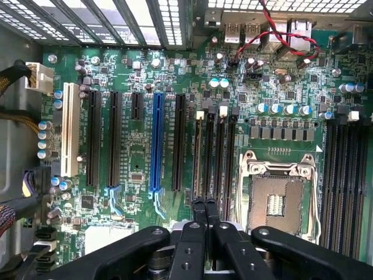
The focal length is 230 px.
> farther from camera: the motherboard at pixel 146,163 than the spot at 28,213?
Yes
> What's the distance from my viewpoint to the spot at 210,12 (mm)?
183 millimetres
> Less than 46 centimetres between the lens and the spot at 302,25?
Yes
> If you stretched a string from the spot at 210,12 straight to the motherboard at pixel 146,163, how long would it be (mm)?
143 millimetres
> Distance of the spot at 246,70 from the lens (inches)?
8.5 inches
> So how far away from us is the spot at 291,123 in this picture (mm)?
216 millimetres
